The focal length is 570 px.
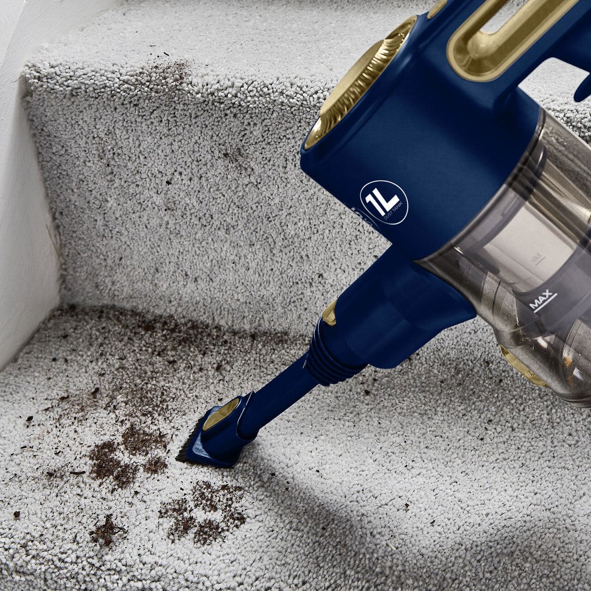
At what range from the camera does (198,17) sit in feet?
2.56

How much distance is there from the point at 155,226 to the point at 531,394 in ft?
1.73

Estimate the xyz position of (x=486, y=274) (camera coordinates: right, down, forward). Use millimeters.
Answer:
(132, -15, 390)

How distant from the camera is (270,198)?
0.70m

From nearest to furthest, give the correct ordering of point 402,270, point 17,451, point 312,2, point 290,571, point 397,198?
point 397,198
point 402,270
point 290,571
point 17,451
point 312,2

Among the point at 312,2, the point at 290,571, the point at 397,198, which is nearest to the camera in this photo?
the point at 397,198

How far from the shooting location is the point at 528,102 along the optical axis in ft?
1.19

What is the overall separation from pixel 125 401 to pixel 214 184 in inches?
11.5

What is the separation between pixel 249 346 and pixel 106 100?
1.17 ft

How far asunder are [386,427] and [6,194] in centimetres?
53

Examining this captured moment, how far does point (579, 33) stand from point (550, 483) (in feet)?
1.57

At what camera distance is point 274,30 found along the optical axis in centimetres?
75

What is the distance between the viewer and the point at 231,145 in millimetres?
672

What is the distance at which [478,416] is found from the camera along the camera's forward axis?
695 mm

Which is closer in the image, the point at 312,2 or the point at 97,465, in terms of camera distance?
the point at 97,465

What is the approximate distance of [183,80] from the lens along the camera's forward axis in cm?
65

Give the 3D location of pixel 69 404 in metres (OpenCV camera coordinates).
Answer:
(-0.28, 0.13, 0.70)

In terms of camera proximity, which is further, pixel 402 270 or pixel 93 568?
pixel 93 568

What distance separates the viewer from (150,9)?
80 cm

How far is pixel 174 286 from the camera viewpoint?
792 mm

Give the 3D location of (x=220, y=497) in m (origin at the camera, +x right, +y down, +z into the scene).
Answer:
(-0.08, 0.22, 0.61)

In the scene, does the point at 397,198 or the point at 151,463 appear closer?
the point at 397,198

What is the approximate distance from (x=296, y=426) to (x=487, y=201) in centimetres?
42
